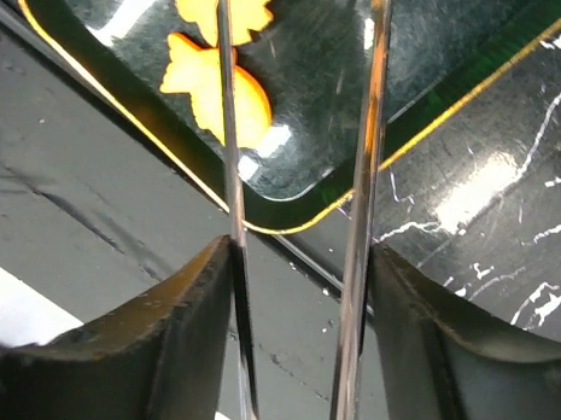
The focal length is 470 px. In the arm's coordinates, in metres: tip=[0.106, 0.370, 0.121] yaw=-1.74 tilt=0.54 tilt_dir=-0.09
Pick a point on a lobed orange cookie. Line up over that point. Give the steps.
Lobed orange cookie: at (216, 81)
Spot straight below the gripper: (314, 159)
Offset right in the image ≈ -0.045 m
Offset up in the image ≈ 0.043 m
Image right, in the arm's axes = (cos(yaw), sin(yaw)) = (cos(-1.74), sin(-1.74)) = (-0.168, -0.986)
Image up, in the arm's axes = (-sin(yaw), cos(yaw)) = (0.986, -0.168)
Move = offset right × image right + offset up × image up = -0.045 × (-0.168, -0.986) + 0.043 × (0.986, -0.168) = (0.050, 0.037) m
Goal = tip + move = (0.106, 0.370) + (0.050, 0.037) = (0.156, 0.407) m
Distance to move = √(0.050² + 0.037²) = 0.062 m
Lined up before moving (within 0.02 m)? 0.062 ≥ 0.02, so no
